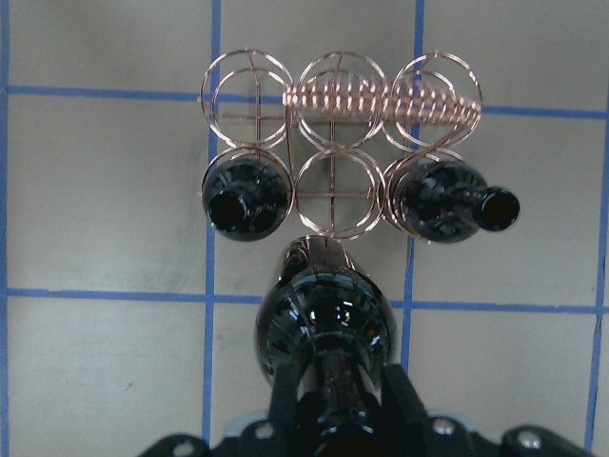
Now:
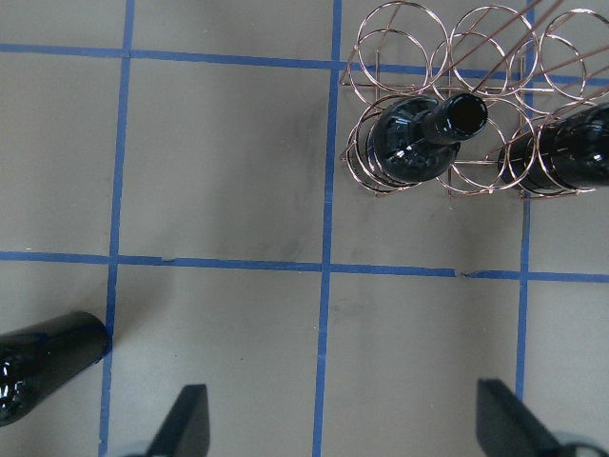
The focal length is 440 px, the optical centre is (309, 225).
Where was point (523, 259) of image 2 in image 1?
[407, 289]
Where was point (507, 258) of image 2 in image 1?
[391, 288]
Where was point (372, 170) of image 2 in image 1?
hidden
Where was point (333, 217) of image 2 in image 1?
[215, 249]
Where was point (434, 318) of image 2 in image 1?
hidden
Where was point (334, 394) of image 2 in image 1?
[220, 418]
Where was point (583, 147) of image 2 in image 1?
[416, 204]
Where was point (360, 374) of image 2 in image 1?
[244, 399]
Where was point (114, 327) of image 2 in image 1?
[8, 354]
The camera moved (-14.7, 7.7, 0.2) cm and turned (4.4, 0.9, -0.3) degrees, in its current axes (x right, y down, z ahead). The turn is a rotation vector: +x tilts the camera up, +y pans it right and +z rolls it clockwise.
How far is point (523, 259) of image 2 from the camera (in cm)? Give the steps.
Match in image 1: (407, 289)
Lens distortion: small
Without the rotation = (407, 289) rotated by (-4.4, -0.9, 0.3) degrees = (401, 324)
Shift in x = 401 - 523 = -122 px
Pixels from centre = 401 - 309 = 92 px
Depth = (focal length * move right - pixels from centre * move ahead) / shift = (440 * (-14.7) - 92 * 0.2) / (-122) = (-6468 - 18.4) / (-122) = -6486.4 / (-122) = 53.2 cm
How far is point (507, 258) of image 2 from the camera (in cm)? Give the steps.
Match in image 1: (391, 288)
Lens distortion: small
Without the rotation = (391, 288) rotated by (-4.4, -0.9, 0.3) degrees = (385, 323)
Shift in x = 385 - 507 = -122 px
Pixels from centre = 385 - 309 = 76 px
Depth = (focal length * move right - pixels from centre * move ahead) / shift = (440 * (-14.7) - 76 * 0.2) / (-122) = (-6468 - 15.2) / (-122) = -6483.2 / (-122) = 53.1 cm
